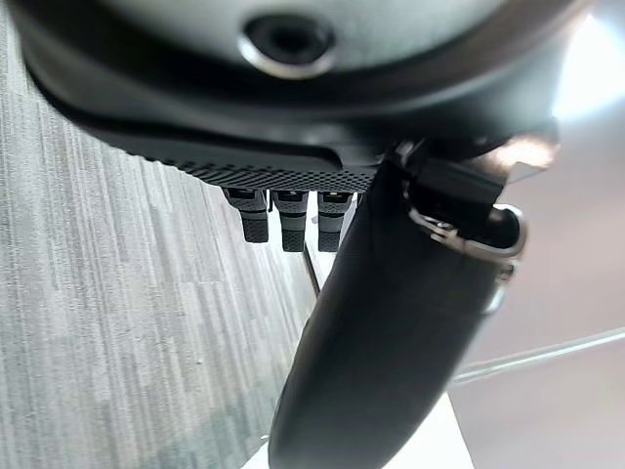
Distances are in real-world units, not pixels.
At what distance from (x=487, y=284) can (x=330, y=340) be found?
1.61 inches

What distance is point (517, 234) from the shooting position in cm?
6.7

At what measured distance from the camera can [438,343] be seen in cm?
7.1

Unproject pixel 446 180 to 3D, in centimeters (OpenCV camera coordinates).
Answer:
(2.6, -1.4, 6.4)

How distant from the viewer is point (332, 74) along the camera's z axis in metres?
0.051

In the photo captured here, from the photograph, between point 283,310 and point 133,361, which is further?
point 283,310

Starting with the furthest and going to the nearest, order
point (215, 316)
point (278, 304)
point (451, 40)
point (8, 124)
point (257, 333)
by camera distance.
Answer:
point (278, 304) → point (257, 333) → point (215, 316) → point (8, 124) → point (451, 40)

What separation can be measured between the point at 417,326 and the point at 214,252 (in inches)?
40.67

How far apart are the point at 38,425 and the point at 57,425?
1.13 inches

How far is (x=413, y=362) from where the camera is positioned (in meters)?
0.074

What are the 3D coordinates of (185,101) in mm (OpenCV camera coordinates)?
(-25, -26, 53)

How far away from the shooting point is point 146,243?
0.792m

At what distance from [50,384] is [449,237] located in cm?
73.6

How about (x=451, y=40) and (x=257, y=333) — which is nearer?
(x=451, y=40)

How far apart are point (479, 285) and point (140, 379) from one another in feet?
2.651

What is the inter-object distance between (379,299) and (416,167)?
0.104 feet

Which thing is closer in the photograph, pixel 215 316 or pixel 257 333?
pixel 215 316

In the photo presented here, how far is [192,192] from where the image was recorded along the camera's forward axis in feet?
3.329

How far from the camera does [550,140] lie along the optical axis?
0.063 meters

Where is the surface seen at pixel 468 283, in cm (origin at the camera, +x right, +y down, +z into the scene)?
(3.2, 0.8, 6.6)

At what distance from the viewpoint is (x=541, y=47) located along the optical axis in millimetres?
46

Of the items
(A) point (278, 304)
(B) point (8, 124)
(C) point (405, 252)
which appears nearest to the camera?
(C) point (405, 252)

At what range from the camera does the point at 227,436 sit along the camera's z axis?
2.722 feet
